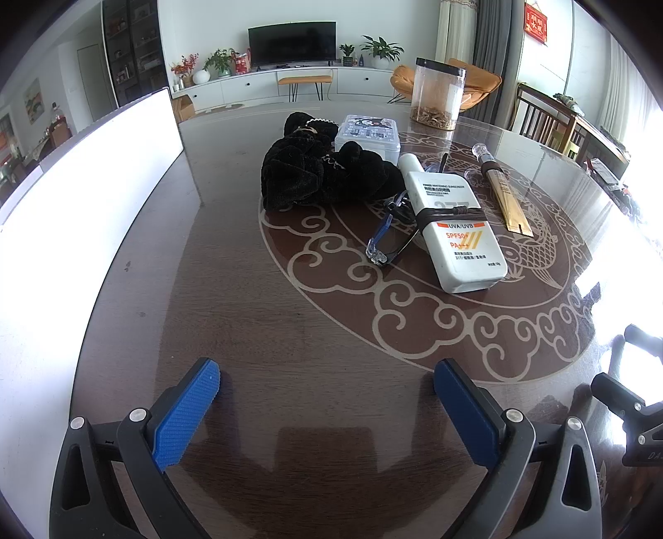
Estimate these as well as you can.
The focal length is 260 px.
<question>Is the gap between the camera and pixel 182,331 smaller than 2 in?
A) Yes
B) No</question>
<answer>B</answer>
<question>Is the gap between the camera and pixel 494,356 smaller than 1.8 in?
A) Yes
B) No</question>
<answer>B</answer>
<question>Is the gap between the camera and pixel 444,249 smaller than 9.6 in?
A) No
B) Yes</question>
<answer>B</answer>
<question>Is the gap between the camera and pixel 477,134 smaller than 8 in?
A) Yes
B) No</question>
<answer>B</answer>
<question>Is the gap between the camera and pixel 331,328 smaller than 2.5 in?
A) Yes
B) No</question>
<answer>B</answer>
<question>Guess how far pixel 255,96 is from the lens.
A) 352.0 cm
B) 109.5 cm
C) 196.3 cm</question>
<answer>C</answer>
